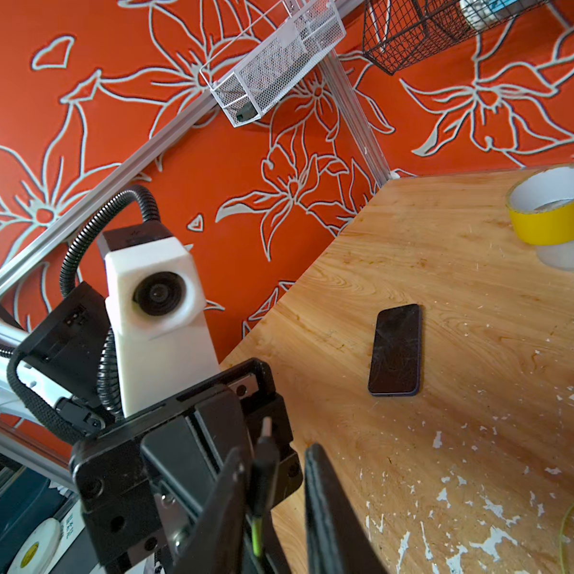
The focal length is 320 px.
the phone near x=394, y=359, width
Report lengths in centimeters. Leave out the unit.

7.2

